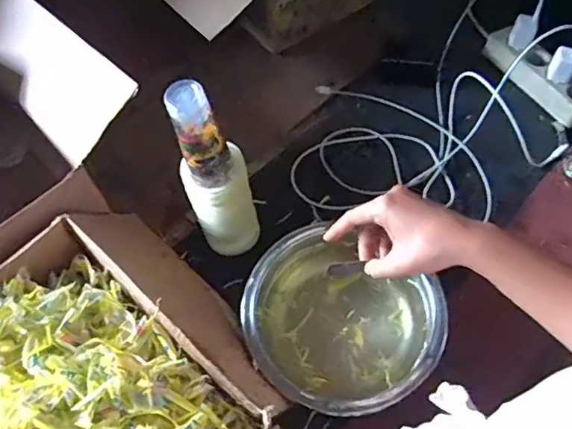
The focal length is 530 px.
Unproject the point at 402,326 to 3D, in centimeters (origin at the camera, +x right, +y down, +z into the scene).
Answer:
(14.2, 13.7, 64.8)

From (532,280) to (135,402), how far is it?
14.52 inches

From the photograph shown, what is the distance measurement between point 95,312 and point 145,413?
5.43 inches

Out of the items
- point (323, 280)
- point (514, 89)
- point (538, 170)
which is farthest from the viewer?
point (514, 89)

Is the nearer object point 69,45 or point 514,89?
point 69,45

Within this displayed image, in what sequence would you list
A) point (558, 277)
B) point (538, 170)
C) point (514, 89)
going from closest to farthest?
point (558, 277), point (538, 170), point (514, 89)

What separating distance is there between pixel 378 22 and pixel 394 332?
1.963ft

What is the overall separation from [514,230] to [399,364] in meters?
0.26

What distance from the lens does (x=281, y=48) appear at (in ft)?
3.01

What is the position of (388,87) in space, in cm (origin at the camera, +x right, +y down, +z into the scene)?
(17.0, -20.9, 88.0)

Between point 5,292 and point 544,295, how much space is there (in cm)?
53.2

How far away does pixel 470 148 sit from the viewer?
0.77 metres

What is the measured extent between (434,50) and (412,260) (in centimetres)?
70.3

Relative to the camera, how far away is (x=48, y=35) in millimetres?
708

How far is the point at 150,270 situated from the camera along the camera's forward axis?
0.63 meters

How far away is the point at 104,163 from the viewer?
0.77 meters

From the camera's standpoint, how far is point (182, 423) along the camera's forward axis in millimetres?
502

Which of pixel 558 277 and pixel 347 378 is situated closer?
pixel 558 277

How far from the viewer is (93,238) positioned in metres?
0.61

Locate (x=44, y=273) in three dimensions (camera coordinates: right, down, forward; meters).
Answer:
(-0.280, 0.068, 0.622)

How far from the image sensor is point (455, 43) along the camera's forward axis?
2.964 feet

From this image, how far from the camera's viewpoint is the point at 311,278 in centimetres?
67.4

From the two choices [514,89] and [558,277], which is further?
[514,89]
